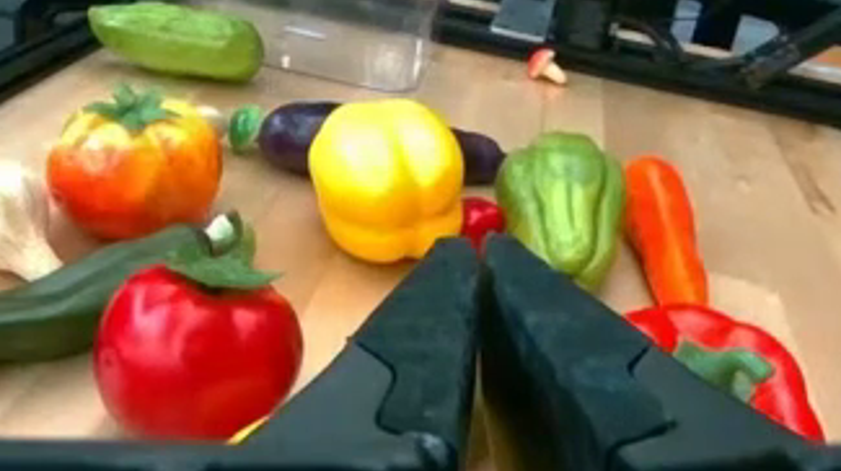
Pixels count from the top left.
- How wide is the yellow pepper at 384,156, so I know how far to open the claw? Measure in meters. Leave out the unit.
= 0.075
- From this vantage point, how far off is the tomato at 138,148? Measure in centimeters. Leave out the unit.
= 38.9
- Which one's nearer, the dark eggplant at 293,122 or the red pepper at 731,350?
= red pepper
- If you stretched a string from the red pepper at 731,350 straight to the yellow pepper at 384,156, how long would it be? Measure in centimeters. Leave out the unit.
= 18.7
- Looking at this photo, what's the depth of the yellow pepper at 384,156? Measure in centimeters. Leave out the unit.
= 40.7
